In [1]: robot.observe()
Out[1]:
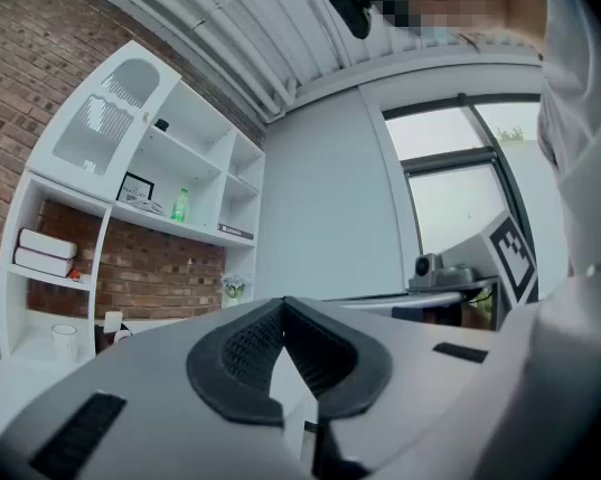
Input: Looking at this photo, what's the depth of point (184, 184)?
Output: 74.2 cm.
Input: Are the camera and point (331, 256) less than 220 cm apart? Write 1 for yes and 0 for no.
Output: 1
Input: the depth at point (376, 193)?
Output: 99.3 cm.
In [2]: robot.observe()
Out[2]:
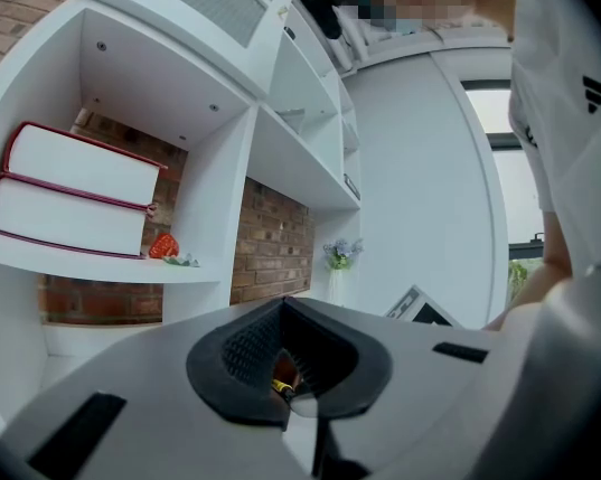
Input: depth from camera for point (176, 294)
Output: 24.4 cm.
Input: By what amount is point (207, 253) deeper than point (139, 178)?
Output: 7.8 cm.
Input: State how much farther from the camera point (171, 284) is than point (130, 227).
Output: 14.2 cm.
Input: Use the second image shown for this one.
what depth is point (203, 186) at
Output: 22.8 cm.
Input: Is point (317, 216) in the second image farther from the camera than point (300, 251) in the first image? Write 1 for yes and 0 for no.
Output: 0
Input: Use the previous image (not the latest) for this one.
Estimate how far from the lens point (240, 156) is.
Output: 100.7 cm.
